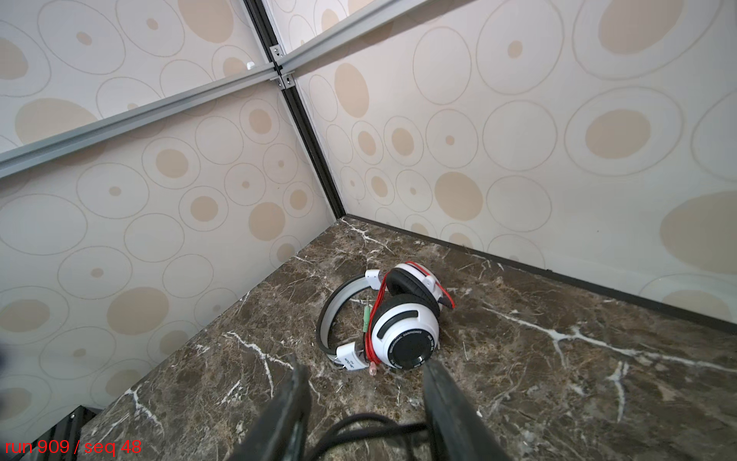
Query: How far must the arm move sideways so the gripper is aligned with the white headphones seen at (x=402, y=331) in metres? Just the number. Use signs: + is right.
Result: 0.048
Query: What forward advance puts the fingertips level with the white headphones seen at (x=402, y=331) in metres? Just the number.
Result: 0.181
